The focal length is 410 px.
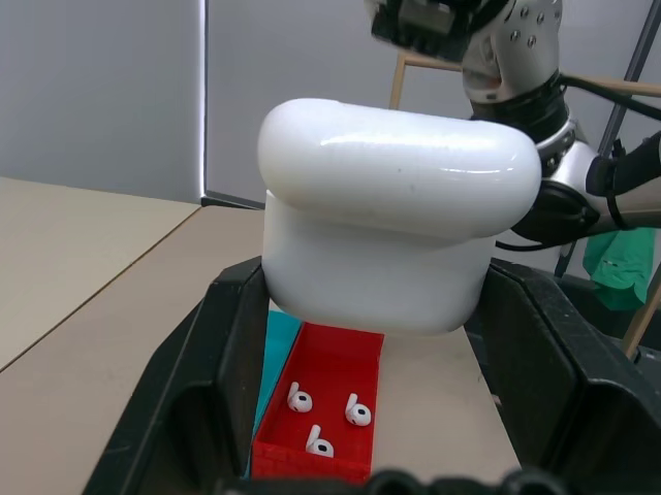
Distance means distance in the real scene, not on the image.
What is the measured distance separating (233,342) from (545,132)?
0.296 meters

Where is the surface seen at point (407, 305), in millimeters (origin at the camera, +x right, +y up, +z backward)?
(17, -13, -91)

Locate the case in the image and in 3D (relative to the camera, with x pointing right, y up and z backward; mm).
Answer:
(388,222), at (11, 5, -77)

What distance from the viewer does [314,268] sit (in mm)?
88

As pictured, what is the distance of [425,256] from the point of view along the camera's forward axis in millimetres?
85

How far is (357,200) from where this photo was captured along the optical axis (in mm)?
73

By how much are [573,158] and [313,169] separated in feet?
1.003

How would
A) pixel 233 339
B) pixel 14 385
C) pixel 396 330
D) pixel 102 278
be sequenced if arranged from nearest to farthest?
pixel 233 339 < pixel 396 330 < pixel 14 385 < pixel 102 278

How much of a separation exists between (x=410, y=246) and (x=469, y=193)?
19 millimetres

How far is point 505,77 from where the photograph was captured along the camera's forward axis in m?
0.258

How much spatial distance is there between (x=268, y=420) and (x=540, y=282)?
0.225m

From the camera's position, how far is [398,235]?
0.275 ft

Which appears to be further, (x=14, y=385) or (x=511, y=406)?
(x=14, y=385)

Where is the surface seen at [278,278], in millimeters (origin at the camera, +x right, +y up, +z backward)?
(-11, -7, -90)

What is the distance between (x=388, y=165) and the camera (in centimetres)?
7.0

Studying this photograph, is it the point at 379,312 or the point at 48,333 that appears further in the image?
the point at 48,333

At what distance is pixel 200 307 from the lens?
75 millimetres

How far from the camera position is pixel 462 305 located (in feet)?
0.294
